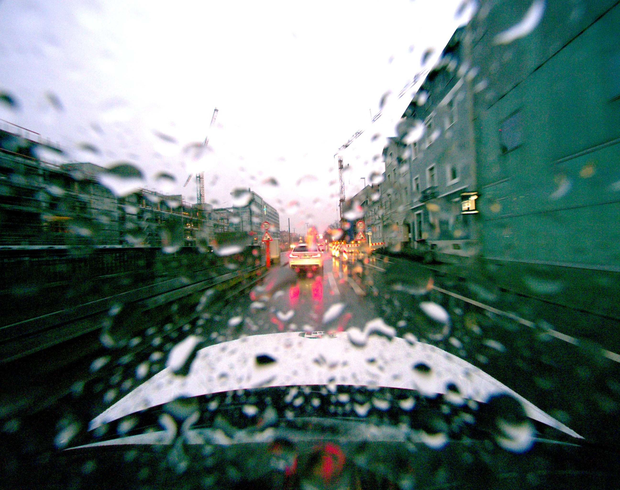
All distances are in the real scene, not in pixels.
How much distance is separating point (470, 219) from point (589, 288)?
1032 centimetres

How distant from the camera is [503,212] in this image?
43.8ft

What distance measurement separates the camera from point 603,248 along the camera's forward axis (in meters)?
8.64

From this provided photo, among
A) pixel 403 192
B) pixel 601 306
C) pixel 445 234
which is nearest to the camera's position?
pixel 601 306

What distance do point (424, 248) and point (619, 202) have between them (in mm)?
14339

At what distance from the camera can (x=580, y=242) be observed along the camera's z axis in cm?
942

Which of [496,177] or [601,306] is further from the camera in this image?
[496,177]

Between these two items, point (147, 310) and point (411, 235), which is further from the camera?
point (411, 235)

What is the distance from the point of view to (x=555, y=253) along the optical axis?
10423 mm

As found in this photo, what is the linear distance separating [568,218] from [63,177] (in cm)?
2097

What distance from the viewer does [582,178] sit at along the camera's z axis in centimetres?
919

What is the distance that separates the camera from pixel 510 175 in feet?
41.6

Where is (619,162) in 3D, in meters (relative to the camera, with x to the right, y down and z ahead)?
(10.58, -2.78, 8.06)

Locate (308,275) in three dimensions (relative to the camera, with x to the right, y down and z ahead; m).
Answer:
(-0.29, 1.53, 11.14)

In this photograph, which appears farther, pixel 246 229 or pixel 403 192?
pixel 403 192

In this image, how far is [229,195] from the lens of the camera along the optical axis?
15.1m

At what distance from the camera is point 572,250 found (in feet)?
31.9

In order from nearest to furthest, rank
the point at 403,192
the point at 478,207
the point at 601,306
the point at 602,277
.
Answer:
the point at 601,306 → the point at 602,277 → the point at 478,207 → the point at 403,192

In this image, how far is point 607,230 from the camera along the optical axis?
850cm

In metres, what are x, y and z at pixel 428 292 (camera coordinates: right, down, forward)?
(3.42, 1.45, 6.96)

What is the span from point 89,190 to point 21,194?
9.19m

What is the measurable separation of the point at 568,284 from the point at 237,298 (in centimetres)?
979

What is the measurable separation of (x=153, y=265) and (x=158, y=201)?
2944 inches
